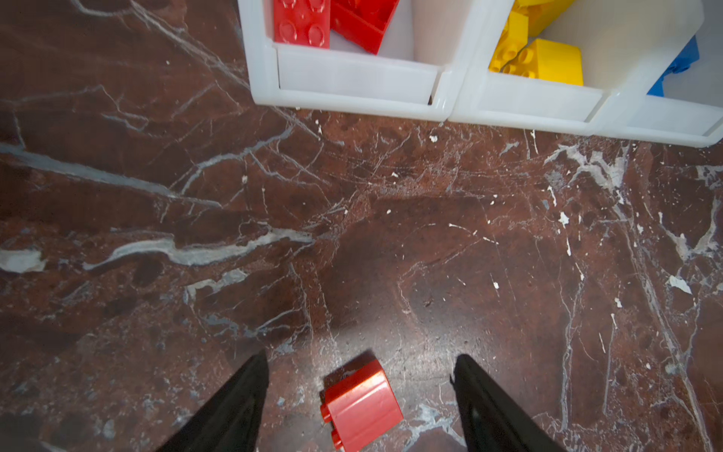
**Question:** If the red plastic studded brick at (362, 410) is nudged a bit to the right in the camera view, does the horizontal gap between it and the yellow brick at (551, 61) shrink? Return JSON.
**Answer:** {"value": "yes"}

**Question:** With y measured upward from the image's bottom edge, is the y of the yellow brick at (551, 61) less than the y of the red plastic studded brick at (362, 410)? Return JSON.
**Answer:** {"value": "no"}

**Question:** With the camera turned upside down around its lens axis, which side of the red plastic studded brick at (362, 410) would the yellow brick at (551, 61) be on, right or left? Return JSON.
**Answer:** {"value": "left"}

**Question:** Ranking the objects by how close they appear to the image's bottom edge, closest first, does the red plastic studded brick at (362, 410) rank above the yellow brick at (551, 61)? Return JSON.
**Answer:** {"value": "yes"}

